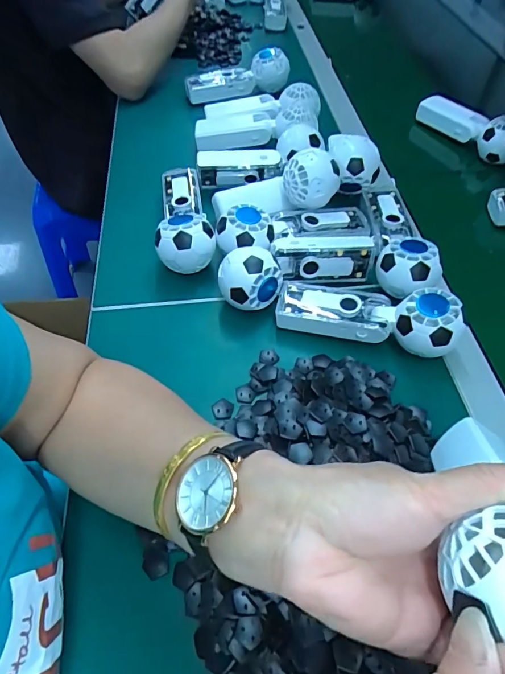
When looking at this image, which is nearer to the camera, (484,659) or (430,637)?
(484,659)

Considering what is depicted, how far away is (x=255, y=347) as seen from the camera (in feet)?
1.414

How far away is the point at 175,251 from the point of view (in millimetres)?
426

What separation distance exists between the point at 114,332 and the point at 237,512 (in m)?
0.313

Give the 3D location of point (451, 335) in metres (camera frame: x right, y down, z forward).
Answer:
(0.174, -0.002, 0.366)

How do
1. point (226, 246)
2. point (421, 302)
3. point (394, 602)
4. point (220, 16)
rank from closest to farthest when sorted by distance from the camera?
1. point (394, 602)
2. point (421, 302)
3. point (226, 246)
4. point (220, 16)

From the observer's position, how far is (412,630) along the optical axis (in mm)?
175

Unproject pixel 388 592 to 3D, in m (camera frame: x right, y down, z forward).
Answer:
(0.057, 0.108, 0.176)

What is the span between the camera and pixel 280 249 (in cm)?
42.9

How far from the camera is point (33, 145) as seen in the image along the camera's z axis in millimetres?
878

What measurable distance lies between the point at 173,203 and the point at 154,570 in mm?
382

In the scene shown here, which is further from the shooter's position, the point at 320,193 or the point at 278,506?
the point at 320,193

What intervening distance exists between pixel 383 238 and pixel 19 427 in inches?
15.25

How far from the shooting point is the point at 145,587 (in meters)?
0.294

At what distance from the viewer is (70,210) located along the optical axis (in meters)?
0.976

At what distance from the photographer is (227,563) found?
0.189 m

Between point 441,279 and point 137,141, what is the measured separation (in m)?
0.622

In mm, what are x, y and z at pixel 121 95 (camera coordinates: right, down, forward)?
(-215, -394, 682)

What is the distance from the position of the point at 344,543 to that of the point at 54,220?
112.2 centimetres

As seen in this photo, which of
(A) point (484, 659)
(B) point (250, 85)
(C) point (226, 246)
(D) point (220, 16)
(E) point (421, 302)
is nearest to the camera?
(A) point (484, 659)

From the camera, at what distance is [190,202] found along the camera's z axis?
1.626 feet

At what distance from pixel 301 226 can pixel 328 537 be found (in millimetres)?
367

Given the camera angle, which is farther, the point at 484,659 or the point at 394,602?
the point at 394,602
